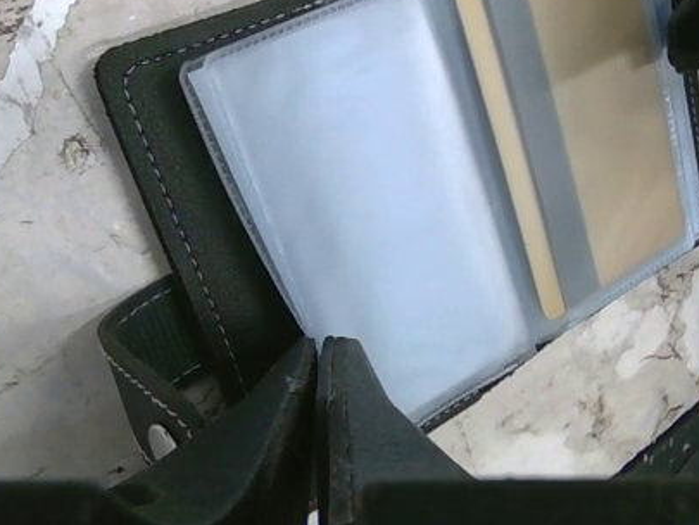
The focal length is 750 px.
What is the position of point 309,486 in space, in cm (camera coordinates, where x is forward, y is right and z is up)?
(12.6, -0.7, -3.7)

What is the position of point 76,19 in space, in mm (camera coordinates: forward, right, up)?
(128, -47, 42)

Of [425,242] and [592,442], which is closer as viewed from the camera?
[425,242]

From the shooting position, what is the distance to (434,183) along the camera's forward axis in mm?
162

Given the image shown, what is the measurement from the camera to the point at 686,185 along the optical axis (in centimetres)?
20.8

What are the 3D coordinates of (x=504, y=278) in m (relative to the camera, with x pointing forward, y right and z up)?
(0.178, 0.037, -0.004)

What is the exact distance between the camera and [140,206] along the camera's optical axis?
0.455 feet

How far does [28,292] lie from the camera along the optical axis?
0.427 feet

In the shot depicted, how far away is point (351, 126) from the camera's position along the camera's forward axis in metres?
0.150

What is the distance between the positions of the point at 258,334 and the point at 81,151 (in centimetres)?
4.7

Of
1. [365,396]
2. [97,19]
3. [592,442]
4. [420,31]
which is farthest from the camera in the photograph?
[592,442]

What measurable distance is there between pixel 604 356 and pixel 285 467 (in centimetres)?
14.9

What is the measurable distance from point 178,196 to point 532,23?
9.1cm

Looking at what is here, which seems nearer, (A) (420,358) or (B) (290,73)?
(B) (290,73)

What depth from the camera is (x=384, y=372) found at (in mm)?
162

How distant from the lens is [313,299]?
150 mm

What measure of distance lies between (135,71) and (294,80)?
0.097 feet

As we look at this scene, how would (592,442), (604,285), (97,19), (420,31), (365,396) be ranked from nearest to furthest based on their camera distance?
(365,396)
(97,19)
(420,31)
(604,285)
(592,442)

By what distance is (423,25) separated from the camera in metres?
0.156

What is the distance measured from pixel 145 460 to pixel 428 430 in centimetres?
6.5

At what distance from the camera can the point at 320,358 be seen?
0.140m

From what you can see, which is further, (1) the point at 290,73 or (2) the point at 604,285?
(2) the point at 604,285

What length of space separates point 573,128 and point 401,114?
0.051m
